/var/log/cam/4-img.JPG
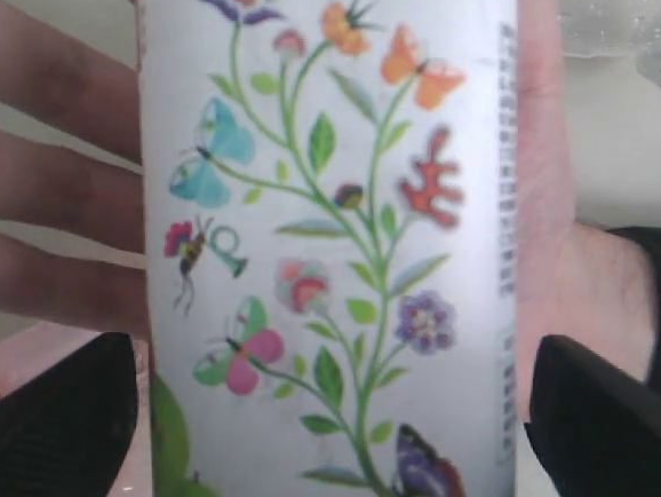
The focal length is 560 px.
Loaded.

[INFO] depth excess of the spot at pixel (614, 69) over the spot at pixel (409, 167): 14.8 centimeters
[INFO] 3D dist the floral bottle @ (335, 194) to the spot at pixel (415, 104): 1.5 centimeters
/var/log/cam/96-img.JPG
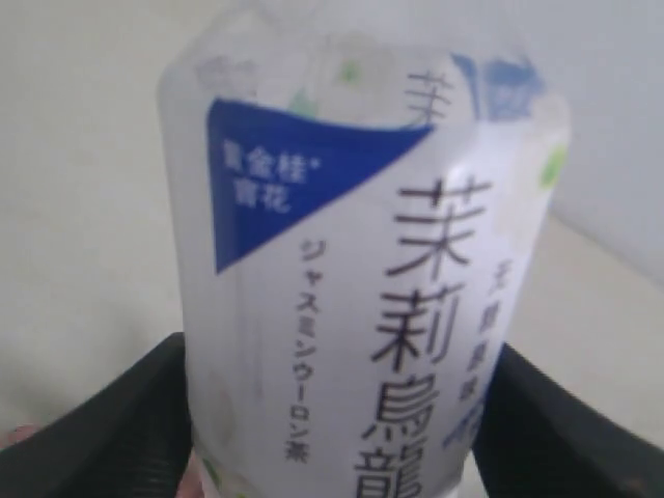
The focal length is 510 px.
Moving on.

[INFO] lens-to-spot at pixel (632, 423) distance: 44.1 centimeters
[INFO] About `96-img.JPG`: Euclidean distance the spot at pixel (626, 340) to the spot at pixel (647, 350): 2.8 centimeters
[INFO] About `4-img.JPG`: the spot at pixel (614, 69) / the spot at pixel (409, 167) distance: 18.9 centimeters
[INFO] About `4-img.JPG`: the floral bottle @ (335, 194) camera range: 7.3 centimeters
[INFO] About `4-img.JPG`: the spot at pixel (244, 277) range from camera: 7.5 centimeters
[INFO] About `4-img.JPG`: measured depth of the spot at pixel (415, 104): 7.1 centimeters
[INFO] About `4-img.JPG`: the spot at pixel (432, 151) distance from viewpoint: 7.2 centimeters
